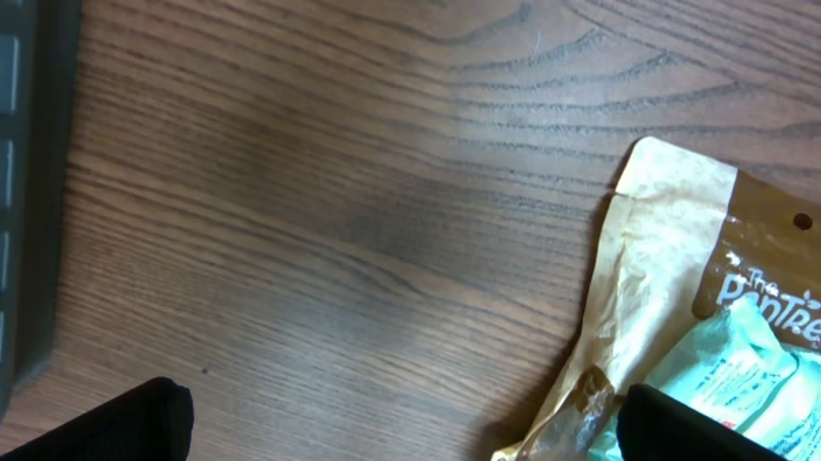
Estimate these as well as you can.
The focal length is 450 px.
Question: How far must the fingertips go to be at the snack bag at (x=714, y=240)? Roughly is fine. Don't use digits.
Answer: Seventeen centimetres.

